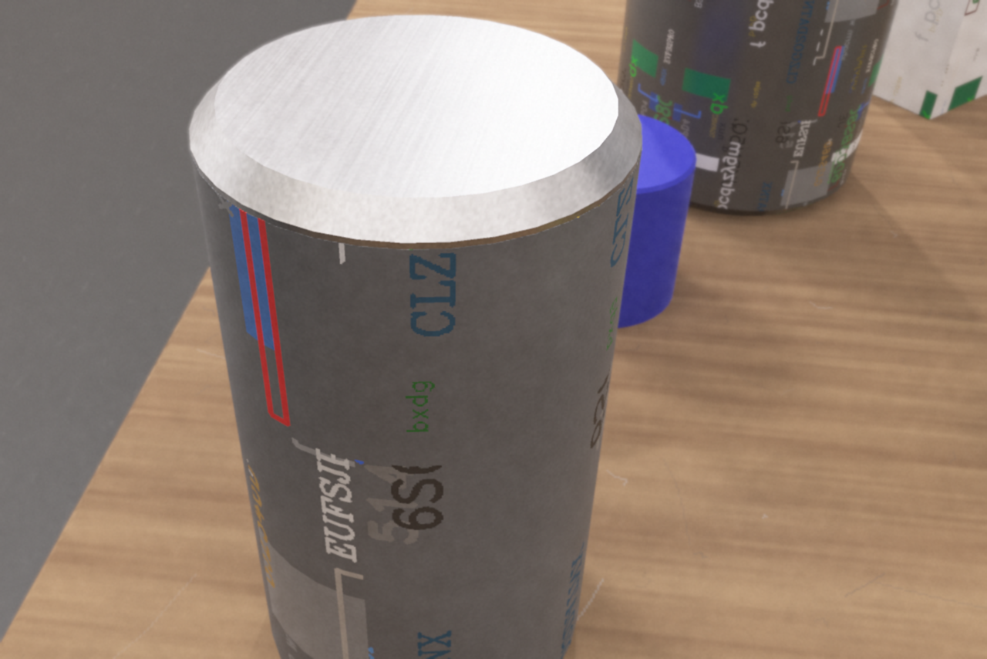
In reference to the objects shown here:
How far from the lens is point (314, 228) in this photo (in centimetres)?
12.8

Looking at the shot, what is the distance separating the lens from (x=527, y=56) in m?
0.161

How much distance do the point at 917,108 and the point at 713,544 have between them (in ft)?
0.839

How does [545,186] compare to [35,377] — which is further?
[35,377]

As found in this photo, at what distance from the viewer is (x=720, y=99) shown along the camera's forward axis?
326 mm

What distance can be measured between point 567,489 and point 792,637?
84 mm

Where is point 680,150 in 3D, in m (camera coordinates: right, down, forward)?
(0.053, -0.051, 0.292)

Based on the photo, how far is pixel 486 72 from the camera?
0.511 ft

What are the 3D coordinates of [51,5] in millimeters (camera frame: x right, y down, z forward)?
(-952, -696, 2219)

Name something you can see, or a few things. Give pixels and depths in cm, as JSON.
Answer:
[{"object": "can", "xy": [419, 326], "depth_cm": 13.5}]

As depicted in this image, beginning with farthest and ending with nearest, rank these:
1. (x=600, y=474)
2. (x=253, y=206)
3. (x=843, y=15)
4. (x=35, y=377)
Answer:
(x=35, y=377), (x=843, y=15), (x=600, y=474), (x=253, y=206)

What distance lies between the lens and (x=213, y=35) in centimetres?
212.8

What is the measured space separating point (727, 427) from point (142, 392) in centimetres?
15.7

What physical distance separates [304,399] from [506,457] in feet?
0.103

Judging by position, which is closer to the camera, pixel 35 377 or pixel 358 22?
pixel 358 22

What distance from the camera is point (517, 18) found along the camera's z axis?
48.6cm

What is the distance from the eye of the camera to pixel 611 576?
0.769 ft

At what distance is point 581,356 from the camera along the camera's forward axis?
0.153 metres
